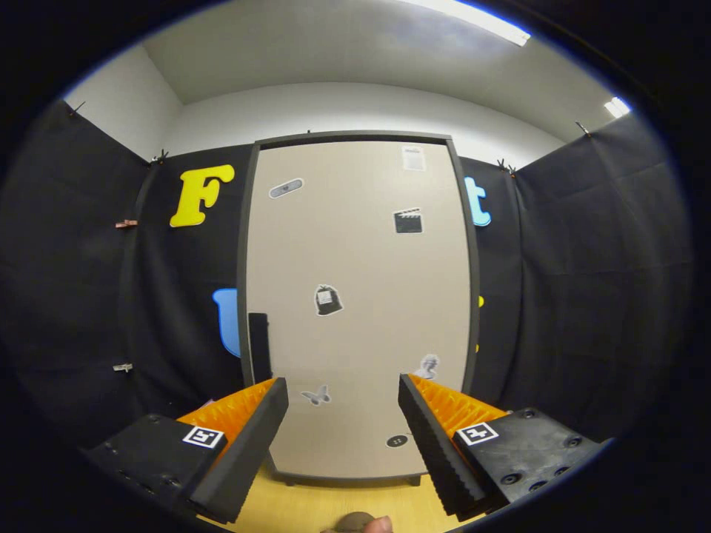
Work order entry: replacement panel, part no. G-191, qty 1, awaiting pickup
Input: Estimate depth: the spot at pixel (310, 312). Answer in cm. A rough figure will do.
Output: It's about 35 centimetres away.
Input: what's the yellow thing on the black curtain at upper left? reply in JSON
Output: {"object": "letter F"}
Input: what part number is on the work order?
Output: The part number is G-191.
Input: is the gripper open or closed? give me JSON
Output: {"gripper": "open"}
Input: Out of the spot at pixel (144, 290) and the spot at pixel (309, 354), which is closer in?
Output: The spot at pixel (309, 354) is nearer.
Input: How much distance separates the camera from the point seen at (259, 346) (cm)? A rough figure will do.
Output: That's 34 centimetres.
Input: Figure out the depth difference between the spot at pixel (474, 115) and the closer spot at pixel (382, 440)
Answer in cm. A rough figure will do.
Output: 80 centimetres farther.
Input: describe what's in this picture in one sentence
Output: A fisheye view past two gripper fingers of a beige panel with a dark frame and assorted stickers, flanked by black curtains with colourful letters on them.
